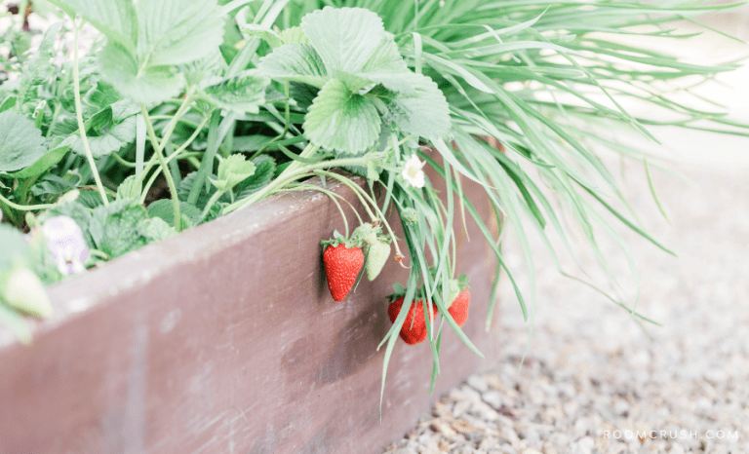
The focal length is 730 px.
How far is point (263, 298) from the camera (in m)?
0.372
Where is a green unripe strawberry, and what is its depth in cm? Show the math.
Position in the image: (374, 247)
Endpoints: (368, 222), (378, 275)
Span in the image = √((378 − 368)² + (275 − 222)²) = 54 px
Real span ≈ 2.9 cm
Distance from the camera = focal length × real span ÷ span in the image = 730 × 2.9 ÷ 54 = 39.2 cm
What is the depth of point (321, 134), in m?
0.351
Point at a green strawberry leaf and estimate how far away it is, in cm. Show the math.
Position in the image: (344, 36)
Endpoints: (301, 27), (379, 43)
Span in the image = √((379 − 301)² + (43 − 27)²) = 80 px
Real span ≈ 4.1 cm
Distance from the camera = focal length × real span ÷ span in the image = 730 × 4.1 ÷ 80 = 37.4 cm
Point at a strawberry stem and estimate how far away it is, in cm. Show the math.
Position in the image: (80, 115)
Endpoints: (72, 18), (105, 203)
Span in the image = √((105 − 72)² + (203 − 18)²) = 188 px
Real span ≈ 9.1 cm
Distance from the camera = focal length × real span ÷ span in the image = 730 × 9.1 ÷ 188 = 35.3 cm
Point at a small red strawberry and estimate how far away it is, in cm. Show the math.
Position in the image: (341, 265)
Endpoints: (340, 300), (341, 235)
Span in the image = √((341 − 340)² + (300 − 235)²) = 65 px
Real span ≈ 3.5 cm
Distance from the camera = focal length × real span ÷ span in the image = 730 × 3.5 ÷ 65 = 39.3 cm
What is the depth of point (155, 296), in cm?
31.1
